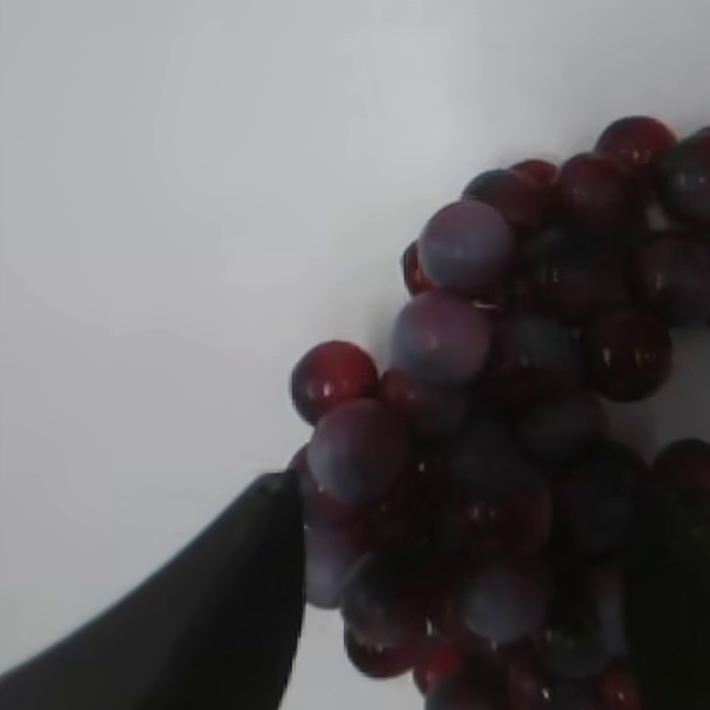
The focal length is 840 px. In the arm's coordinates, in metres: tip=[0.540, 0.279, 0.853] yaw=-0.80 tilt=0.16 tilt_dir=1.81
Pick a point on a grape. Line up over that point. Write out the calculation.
Grape: at (545, 440)
Spot straight below the gripper: (487, 431)
Gap right in the picture ≈ 0.011 m
Gap up in the picture ≈ 0.001 m
Picture right, in the arm's axes = (cos(yaw), sin(yaw)) = (cos(-0.80), sin(-0.80)) = (0.697, -0.717)
Picture up, in the arm's axes = (-sin(yaw), cos(yaw)) = (0.717, 0.697)
Move = gap right × picture right + gap up × picture up = 0.011 × (0.697, -0.717) + 0.001 × (0.717, 0.697) = (0.008, -0.007) m
Goal = tip + move = (0.540, 0.279) + (0.008, -0.007) = (0.548, 0.272) m
Distance to move = √(0.008² + (-0.007)²) = 0.011 m
Lined up before the move (within 0.02 m)? 0.011 < 0.02, so yes
